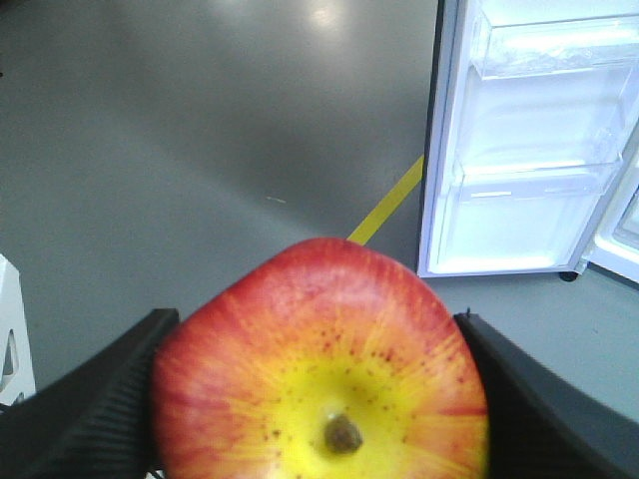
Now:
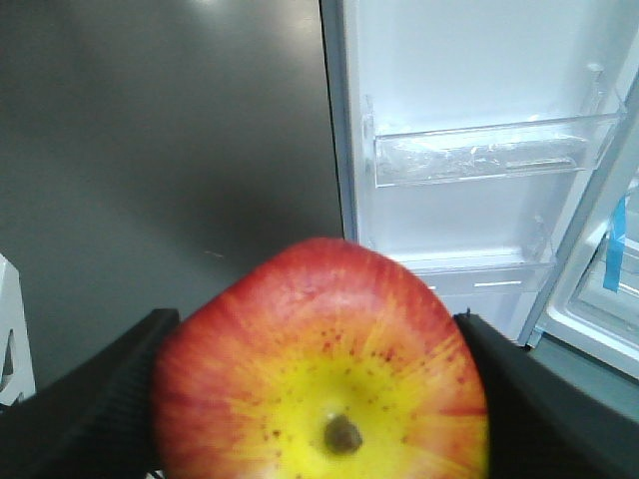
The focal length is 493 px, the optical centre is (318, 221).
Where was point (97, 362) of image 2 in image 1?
on the gripper
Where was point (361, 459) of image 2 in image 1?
moved
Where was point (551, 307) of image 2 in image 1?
[598, 235]
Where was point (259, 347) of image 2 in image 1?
moved
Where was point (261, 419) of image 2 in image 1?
moved
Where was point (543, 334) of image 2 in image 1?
[588, 264]
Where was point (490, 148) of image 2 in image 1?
[579, 46]
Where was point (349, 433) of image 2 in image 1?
moved
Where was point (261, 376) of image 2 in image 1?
moved
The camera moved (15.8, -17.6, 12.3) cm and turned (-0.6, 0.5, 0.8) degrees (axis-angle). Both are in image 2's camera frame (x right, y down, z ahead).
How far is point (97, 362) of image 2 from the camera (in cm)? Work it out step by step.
Match in image 1: it moves with the camera, so can't triangulate
Estimated depth ≈ 9.1 cm
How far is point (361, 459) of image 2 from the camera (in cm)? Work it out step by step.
Match in image 1: it moved, so can't triangulate
Estimated depth ≈ 8.8 cm
